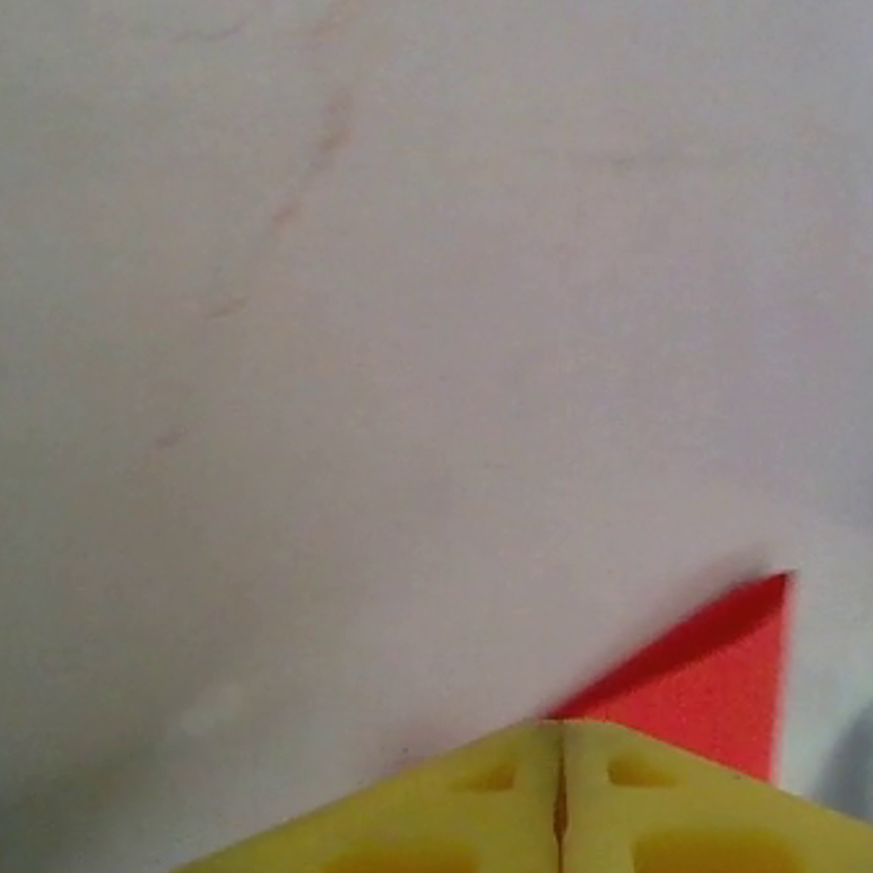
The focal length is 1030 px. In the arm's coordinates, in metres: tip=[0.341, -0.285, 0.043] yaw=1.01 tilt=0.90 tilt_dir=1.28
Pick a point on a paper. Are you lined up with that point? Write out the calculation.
Paper: at (713, 682)
Where the gripper would land if lowered vertically: (374, 684)
Offset right in the image ≈ 0.065 m
Offset up in the image ≈ -0.028 m
Image right, in the arm's axes = (cos(yaw), sin(yaw)) = (cos(1.01), sin(1.01)) = (0.532, 0.847)
Image up, in the arm's axes = (-sin(yaw), cos(yaw)) = (-0.847, 0.532)
Move = offset right × image right + offset up × image up = 0.065 × (0.532, 0.847) + (-0.028) × (-0.847, 0.532) = (0.058, 0.040) m
Target = tip + move = (0.341, -0.285) + (0.058, 0.040) = (0.399, -0.245) m
Length of the move = √(0.058² + 0.040²) = 0.070 m
Lined up (within 0.02 m)? 0.070 ≥ 0.02, so no
